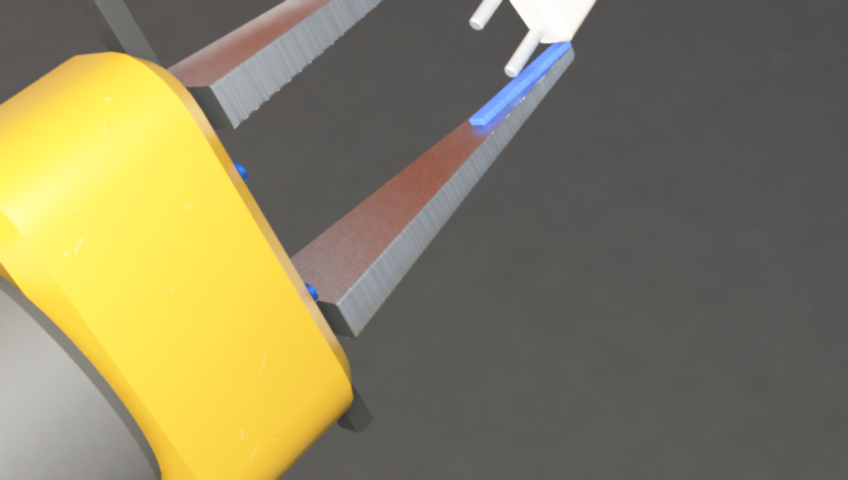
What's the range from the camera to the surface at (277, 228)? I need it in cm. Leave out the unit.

165.7

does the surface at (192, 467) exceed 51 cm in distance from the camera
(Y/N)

N

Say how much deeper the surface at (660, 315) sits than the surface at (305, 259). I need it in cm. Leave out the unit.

122.9

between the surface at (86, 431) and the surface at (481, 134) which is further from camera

surface at (481, 134)

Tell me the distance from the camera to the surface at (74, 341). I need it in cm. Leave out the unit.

22.3

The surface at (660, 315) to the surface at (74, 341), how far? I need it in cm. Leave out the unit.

136.2

